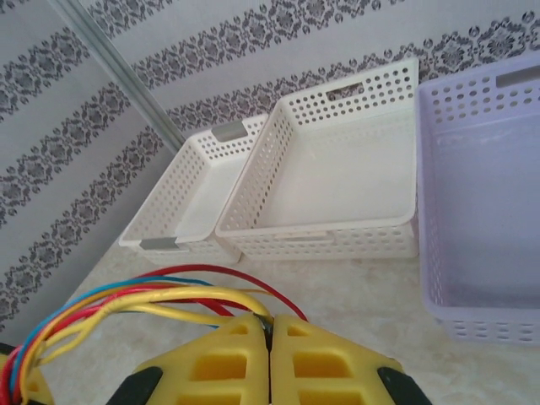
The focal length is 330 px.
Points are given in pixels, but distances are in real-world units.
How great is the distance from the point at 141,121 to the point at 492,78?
76.4 centimetres

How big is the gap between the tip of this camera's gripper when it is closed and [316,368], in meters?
0.024

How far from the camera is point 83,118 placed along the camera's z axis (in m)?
0.746

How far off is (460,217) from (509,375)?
169 mm

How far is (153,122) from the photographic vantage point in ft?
2.891

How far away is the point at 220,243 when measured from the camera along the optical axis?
467mm

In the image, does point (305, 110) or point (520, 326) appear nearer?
point (520, 326)

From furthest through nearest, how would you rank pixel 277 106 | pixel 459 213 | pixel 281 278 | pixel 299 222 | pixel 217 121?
1. pixel 217 121
2. pixel 277 106
3. pixel 299 222
4. pixel 281 278
5. pixel 459 213

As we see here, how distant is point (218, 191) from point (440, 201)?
1.337 feet

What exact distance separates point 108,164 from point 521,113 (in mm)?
808

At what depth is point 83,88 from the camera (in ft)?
2.444

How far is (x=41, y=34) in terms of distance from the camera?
2.220 feet

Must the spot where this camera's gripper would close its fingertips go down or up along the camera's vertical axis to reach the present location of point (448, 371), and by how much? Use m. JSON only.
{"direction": "down", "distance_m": 0.111}

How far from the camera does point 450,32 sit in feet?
1.545

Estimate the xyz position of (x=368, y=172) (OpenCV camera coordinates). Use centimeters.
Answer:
(14.9, -5.1, 50.3)

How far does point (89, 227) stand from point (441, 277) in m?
0.727

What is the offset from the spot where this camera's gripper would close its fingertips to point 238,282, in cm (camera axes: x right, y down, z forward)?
(-4.6, 7.4, 38.5)

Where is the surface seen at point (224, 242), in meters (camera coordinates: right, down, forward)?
(-0.064, 0.052, 0.473)

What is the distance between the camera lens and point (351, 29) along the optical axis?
52.5 cm

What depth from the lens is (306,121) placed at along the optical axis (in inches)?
25.51

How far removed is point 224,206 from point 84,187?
0.455m

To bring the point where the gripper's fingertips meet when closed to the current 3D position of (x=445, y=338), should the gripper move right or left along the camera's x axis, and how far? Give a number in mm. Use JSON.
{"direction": "right", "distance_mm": 163}

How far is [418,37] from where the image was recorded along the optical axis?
0.494 m

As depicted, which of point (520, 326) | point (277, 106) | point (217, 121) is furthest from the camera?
point (217, 121)

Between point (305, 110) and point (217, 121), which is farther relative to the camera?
point (217, 121)

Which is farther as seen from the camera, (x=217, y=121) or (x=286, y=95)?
(x=217, y=121)

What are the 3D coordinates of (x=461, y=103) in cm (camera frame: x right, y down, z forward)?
(26.1, -14.0, 44.7)
